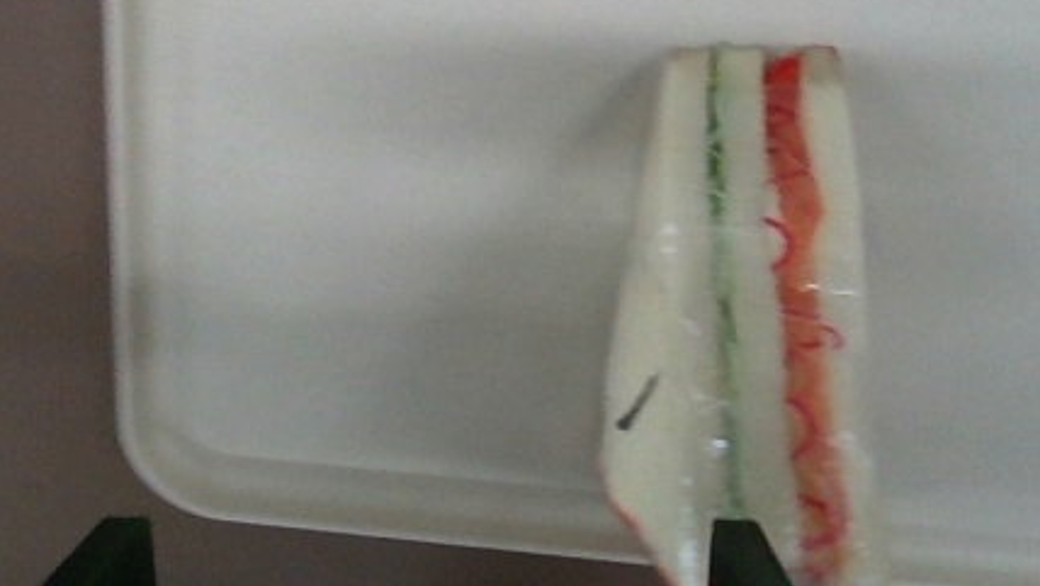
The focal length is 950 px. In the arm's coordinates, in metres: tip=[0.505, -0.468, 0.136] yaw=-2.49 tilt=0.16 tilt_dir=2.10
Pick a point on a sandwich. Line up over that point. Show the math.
Sandwich: pixel (756, 336)
Going straight down, the gripper lands at: (475, 260)
Error right in the picture: about 0.070 m
Error up in the picture: about 0.004 m
Picture right, in the arm's axes = (cos(yaw), sin(yaw)) = (cos(-2.49), sin(-2.49)) = (-0.795, -0.606)
Picture up, in the arm's axes = (-sin(yaw), cos(yaw)) = (0.606, -0.795)
Move = error right * picture right + error up * picture up = 0.070 * (-0.795, -0.606) + 0.004 * (0.606, -0.795) = (-0.053, -0.046) m
Target = tip + move = (0.505, -0.468) + (-0.053, -0.046) = (0.452, -0.514) m
Distance to move = sqrt((-0.053)^2 + (-0.046)^2) = 0.070 m
Lined up already (within 0.02 m)? 0.070 >= 0.02, so no
